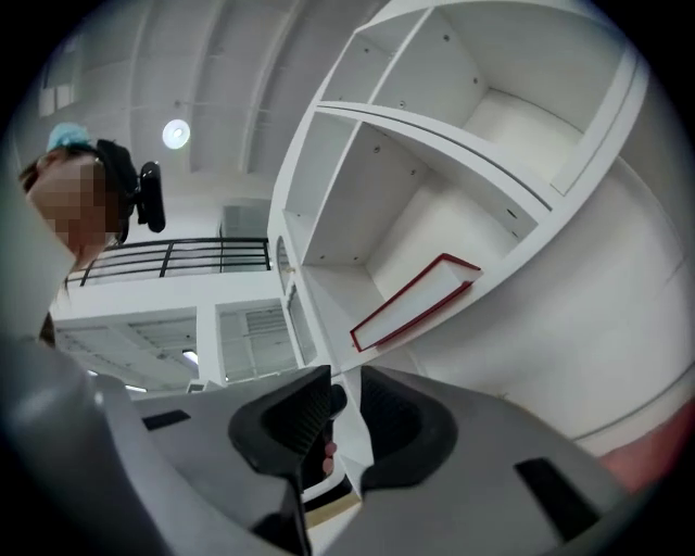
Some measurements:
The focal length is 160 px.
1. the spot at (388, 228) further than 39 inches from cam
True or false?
False
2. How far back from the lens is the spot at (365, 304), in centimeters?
48.6 centimeters
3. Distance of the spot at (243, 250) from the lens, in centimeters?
238.9 centimeters
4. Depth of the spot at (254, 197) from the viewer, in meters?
2.752 meters
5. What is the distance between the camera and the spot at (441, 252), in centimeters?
36.8 centimeters
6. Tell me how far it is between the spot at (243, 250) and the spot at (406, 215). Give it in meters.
2.724 meters
